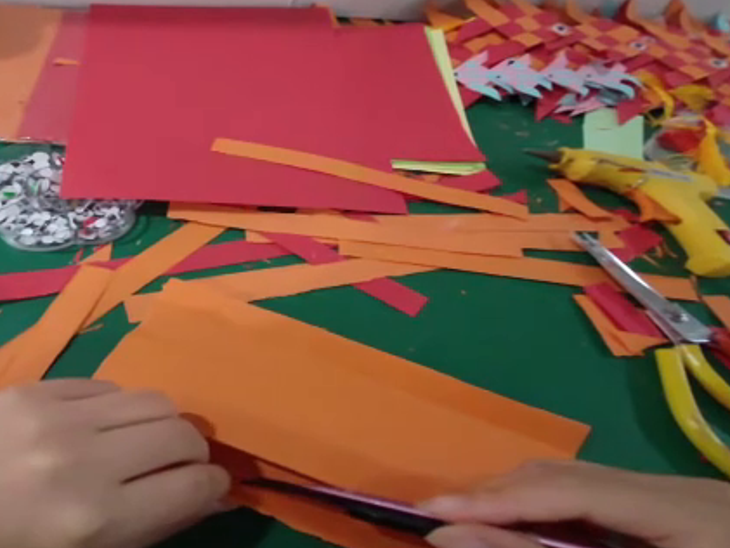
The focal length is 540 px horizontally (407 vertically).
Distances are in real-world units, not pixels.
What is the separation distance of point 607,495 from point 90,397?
0.521 ft

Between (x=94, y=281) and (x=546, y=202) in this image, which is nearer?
(x=94, y=281)

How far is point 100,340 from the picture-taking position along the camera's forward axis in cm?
24.0

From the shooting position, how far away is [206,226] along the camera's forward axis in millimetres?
299

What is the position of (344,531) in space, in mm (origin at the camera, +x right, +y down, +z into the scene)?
(-10, 126, 219)

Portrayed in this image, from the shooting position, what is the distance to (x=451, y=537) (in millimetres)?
179

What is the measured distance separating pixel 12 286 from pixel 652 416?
32.5 cm

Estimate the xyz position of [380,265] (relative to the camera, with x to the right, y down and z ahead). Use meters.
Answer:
(0.007, -0.006, 0.323)

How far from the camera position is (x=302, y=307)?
288 mm

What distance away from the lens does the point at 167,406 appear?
0.19 metres

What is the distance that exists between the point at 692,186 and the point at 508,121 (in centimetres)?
13.0

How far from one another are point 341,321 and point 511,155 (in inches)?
9.04

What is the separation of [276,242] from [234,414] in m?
0.13

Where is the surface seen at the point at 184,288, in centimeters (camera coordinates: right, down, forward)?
(-9.0, 1.1, 26.5)

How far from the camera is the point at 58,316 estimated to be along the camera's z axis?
0.779 ft

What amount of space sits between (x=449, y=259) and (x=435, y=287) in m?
0.03

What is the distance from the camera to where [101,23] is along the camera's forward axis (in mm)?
385

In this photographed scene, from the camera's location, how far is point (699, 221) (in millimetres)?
409

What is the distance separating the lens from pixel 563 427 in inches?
11.35
